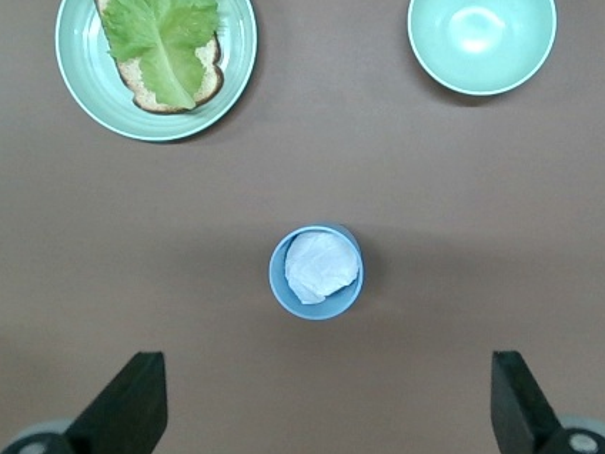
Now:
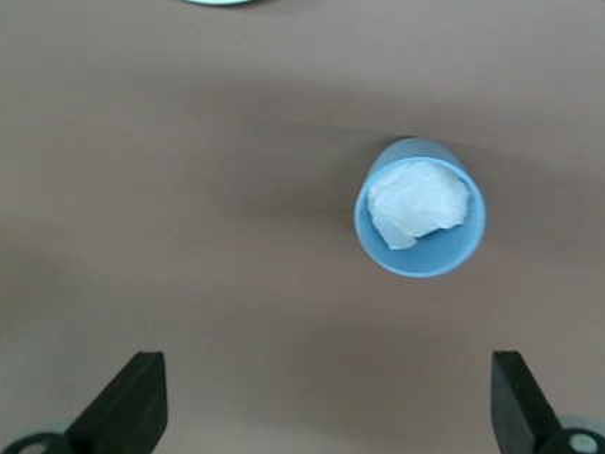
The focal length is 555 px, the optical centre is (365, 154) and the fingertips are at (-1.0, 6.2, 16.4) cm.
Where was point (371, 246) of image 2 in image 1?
[288, 302]
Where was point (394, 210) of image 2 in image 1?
[306, 275]
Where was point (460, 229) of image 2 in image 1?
[354, 282]
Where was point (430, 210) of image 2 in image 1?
[335, 273]
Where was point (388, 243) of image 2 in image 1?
[302, 300]
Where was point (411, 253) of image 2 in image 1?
[320, 305]
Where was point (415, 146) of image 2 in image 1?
[321, 227]
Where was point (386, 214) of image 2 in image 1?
[299, 279]
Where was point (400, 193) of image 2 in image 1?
[310, 262]
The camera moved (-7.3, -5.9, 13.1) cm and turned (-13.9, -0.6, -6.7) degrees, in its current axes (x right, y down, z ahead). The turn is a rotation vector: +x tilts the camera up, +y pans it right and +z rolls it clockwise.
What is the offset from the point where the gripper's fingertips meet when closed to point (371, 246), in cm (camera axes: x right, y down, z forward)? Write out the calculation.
Match in image 1: (288, 302)
Lens distortion: small
Without the rotation = (288, 302) rotated by (13.9, 0.6, 6.7) degrees = (288, 155)
Shift in y = 155 - 246 = -91 px
Pixels from centre = 155 - 154 = 1 px
Depth = (focal length * move down - pixels from centre * move ahead) / shift = (555 * (-5.9) - 1 * 13.1) / (-91) = (-3274.5 - 13.1) / (-91) = -3287.6 / (-91) = 36.1 cm
Right of the camera = (x - centre x) * depth / focal length = (371 - 365) * 36.1 / 555 = 0.4 cm
Down from the camera = (y - centre y) * depth / focal length = (246 - 154) * 36.1 / 555 = 6.0 cm
Offset = (right, down, depth) - fingertips = (0.4, 6.0, 36.1) - (-1.0, 6.2, 16.4) = (1.4, -0.2, 19.7) cm
If I closed now, would that point be between the fingertips? no
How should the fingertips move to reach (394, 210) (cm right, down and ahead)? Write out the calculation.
Match in image 1: (306, 275)
Lens distortion: small
Without the rotation = (306, 275) rotated by (13.9, 0.6, 6.7) degrees = (307, 132)
Shift in x = 307 - 394 = -87 px
Pixels from centre = 307 - 365 = -58 px
Depth = (focal length * move right - pixels from centre * move ahead) / shift = (555 * (-7.3) - (-58) * 13.1) / (-87) = (-4051.5 - (-759.8)) / (-87) = -3291.7 / (-87) = 37.8 cm
Right of the camera = (x - centre x) * depth / focal length = (394 - 365) * 37.8 / 555 = 2.0 cm
Down from the camera = (y - centre y) * depth / focal length = (210 - 154) * 37.8 / 555 = 3.8 cm
Offset = (right, down, depth) - fingertips = (2.0, 3.8, 37.8) - (-1.0, 6.2, 16.4) = (3.0, -2.4, 21.4) cm
If I closed now, would that point be between the fingertips? no
